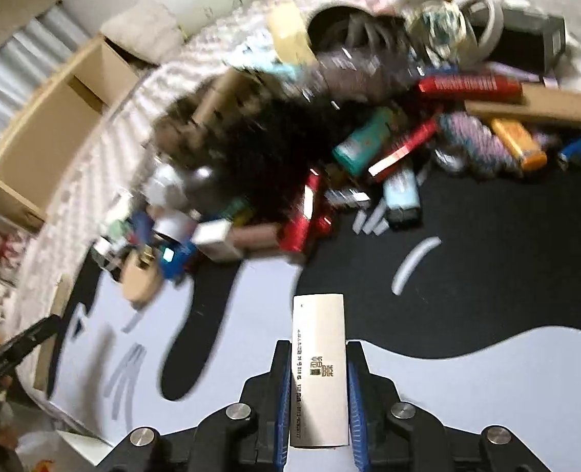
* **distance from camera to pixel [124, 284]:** 33 centimetres
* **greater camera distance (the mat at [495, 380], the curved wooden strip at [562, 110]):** the curved wooden strip
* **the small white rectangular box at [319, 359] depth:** 10 centimetres
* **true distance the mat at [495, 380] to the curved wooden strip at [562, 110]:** 19 centimetres
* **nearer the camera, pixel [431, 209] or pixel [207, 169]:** pixel [431, 209]
